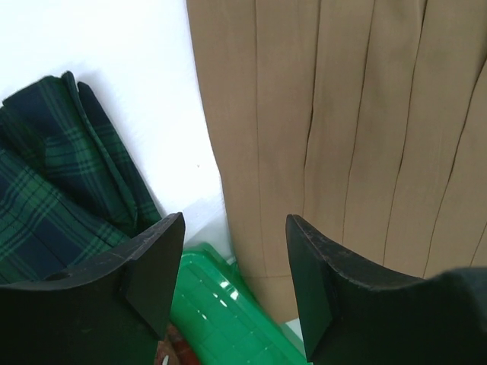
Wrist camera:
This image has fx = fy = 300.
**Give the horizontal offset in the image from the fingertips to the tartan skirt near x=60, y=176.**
16.1 cm to the left.

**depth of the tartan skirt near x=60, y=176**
Approximately 26.6 cm.

